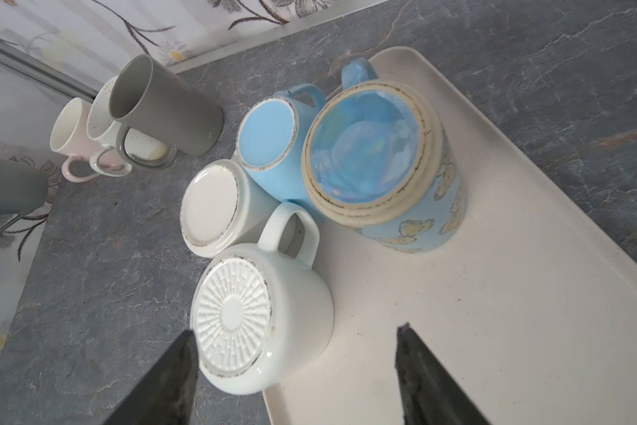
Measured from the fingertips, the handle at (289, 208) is 153 mm away.
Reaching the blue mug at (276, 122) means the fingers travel 12 mm left, 12 mm up and 163 mm forward.
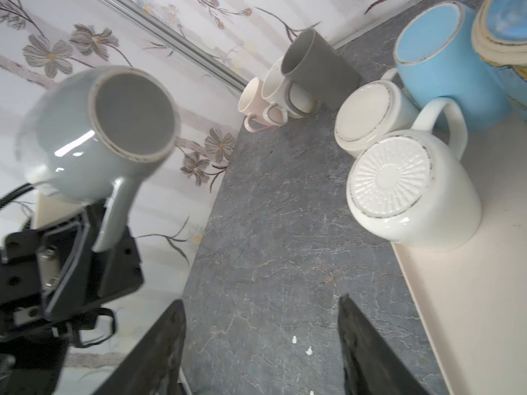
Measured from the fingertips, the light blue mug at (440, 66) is 236 mm away.
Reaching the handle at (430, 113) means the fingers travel 148 mm right, 32 mm up and 156 mm forward.
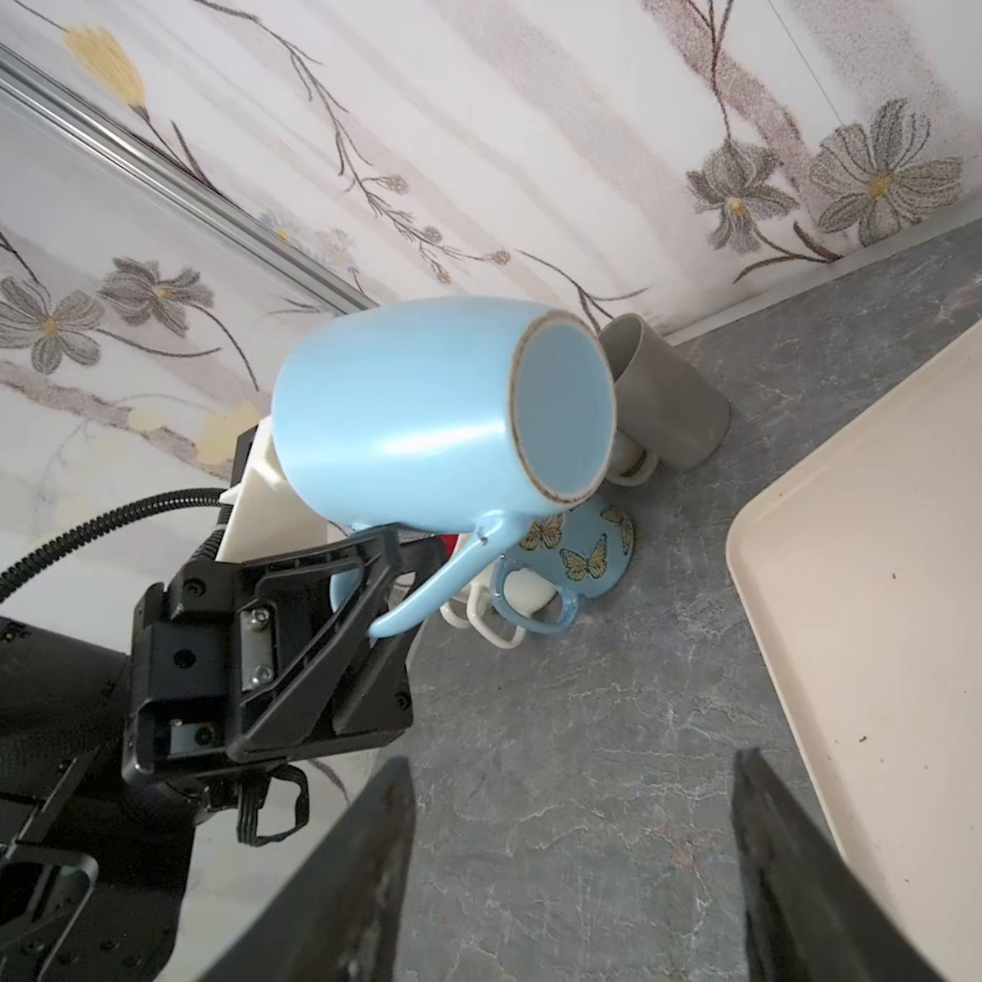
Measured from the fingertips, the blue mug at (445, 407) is 97 mm away.
